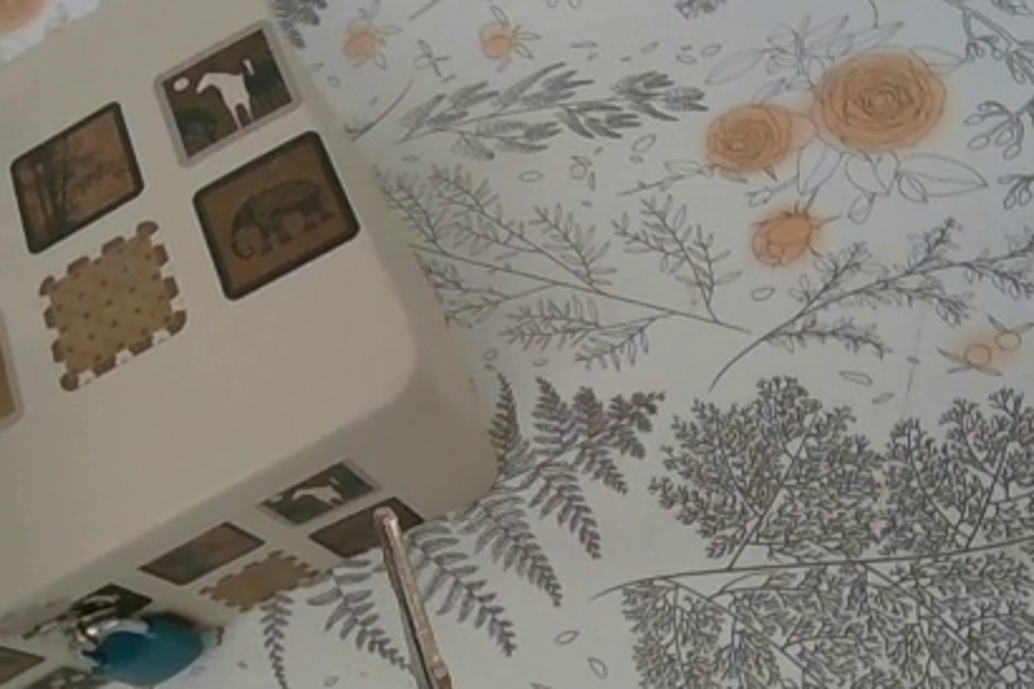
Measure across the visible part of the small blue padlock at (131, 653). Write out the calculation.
Actual size ≈ 3.6 cm
Edges: (87, 659), (204, 644)
Apparent size = √((204 − 87)² + (659 − 644)²) = 118 px
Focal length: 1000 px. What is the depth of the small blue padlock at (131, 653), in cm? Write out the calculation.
Distance = focal length × actual size / apparent size = 1000 × 3.6 / 118 = 30.5 cm
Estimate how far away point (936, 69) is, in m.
0.315
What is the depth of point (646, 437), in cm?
30.1
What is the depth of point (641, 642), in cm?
28.0
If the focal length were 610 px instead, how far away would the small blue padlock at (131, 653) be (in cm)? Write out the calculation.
Distance = focal length × actual size / apparent size = 610 × 3.6 / 118 = 18.6 cm
